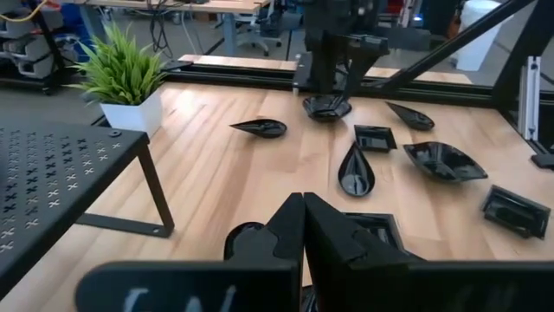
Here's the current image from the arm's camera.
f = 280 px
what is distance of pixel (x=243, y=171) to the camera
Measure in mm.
409
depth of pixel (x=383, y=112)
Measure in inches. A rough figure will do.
22
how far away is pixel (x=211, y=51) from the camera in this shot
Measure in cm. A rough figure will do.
310
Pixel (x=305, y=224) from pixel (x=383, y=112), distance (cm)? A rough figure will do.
51
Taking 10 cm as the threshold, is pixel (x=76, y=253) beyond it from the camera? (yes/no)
Yes.
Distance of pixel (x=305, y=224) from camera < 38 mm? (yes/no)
No.
